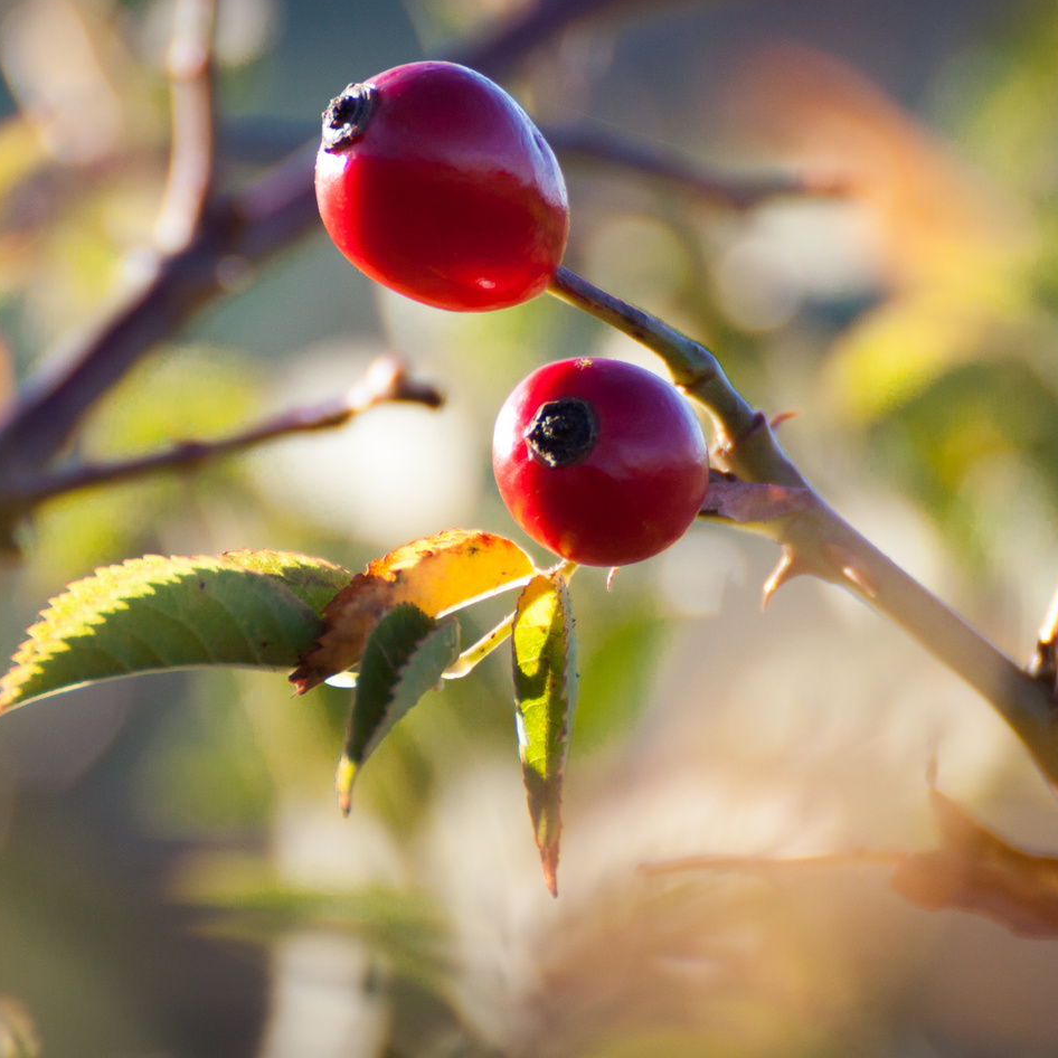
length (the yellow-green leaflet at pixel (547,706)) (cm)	2
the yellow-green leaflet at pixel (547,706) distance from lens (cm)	8
